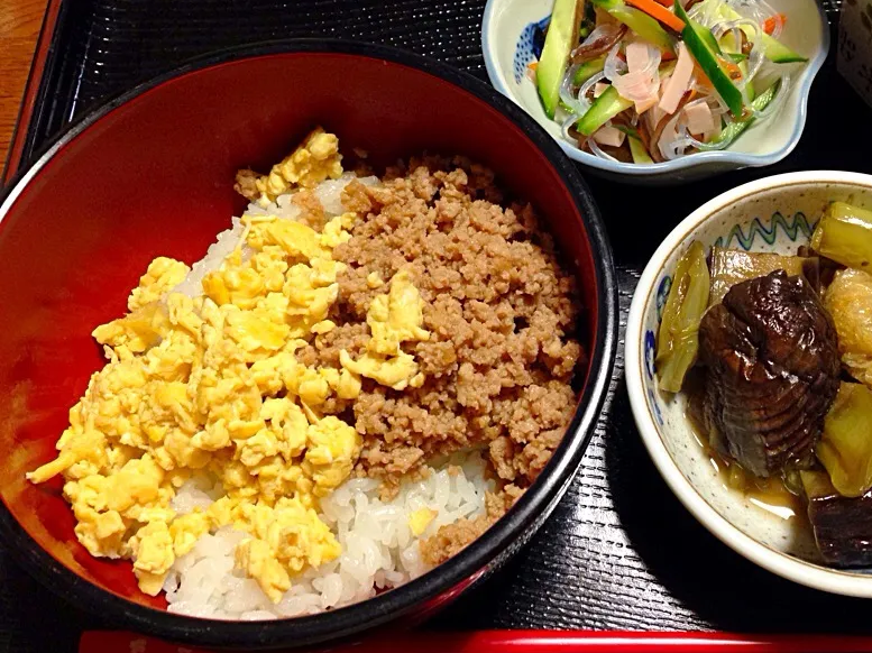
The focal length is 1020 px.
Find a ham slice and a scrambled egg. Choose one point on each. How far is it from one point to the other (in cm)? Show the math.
Ham slice: at (678, 80), depth ≈ 28.9 cm
Scrambled egg: at (229, 403), depth ≈ 22.9 cm
Offset across the image ≈ 13.9 cm
Depth offset = 28.9 - 22.9 = 6.0 cm
Straight-line distance = √(offset across the image² + depth offset²) = √(13.9² + 6.0²) = 15.1 cm
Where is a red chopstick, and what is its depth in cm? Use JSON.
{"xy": [510, 643], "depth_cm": 23.8}
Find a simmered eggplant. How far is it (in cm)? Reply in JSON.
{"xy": [769, 371], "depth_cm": 23.6}
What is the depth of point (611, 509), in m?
0.254
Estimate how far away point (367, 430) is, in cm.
23.4
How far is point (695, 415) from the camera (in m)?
0.262
